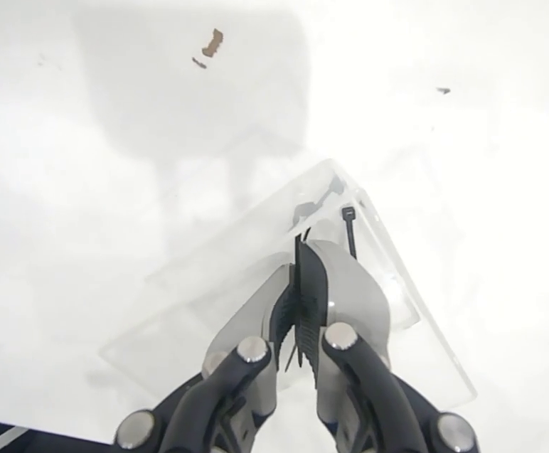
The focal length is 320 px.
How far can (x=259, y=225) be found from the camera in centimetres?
13.2

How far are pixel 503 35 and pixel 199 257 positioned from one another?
0.445 ft

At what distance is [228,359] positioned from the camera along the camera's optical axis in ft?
0.27

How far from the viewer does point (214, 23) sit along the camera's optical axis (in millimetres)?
108

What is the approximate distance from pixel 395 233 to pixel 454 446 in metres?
0.09

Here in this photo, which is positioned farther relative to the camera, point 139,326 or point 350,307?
point 139,326

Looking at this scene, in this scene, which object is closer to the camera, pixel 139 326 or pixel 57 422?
pixel 139 326

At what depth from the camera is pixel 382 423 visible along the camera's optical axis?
6.0 centimetres

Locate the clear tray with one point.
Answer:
(427, 335)

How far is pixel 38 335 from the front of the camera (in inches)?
6.01

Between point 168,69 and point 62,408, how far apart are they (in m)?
0.18

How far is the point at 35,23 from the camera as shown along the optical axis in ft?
0.36

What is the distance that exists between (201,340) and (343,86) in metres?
0.13

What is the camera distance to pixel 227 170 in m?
0.12

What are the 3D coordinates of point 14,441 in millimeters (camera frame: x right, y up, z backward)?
(-336, -283, -411)

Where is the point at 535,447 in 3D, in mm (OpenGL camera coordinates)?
(174, -147, -183)

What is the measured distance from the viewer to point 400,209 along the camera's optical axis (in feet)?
0.42

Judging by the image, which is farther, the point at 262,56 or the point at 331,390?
the point at 262,56
